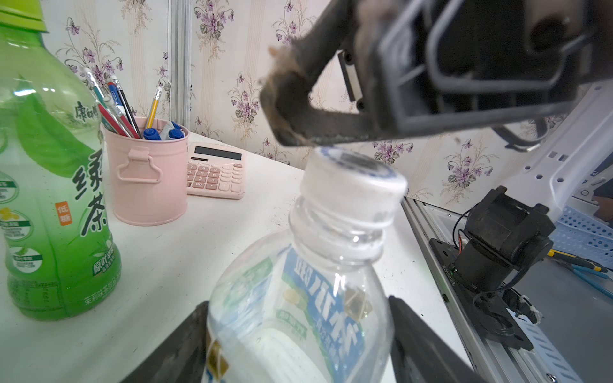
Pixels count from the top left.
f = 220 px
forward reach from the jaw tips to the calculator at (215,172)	33 cm
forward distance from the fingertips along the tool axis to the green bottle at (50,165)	6 cm
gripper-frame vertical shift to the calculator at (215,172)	down 8 cm
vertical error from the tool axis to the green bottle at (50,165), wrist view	up 4 cm
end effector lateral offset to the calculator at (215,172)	left 17 cm
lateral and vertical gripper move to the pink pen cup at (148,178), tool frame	left 19 cm and down 2 cm
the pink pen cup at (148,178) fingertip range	26 cm
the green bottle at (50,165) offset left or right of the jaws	left 16 cm
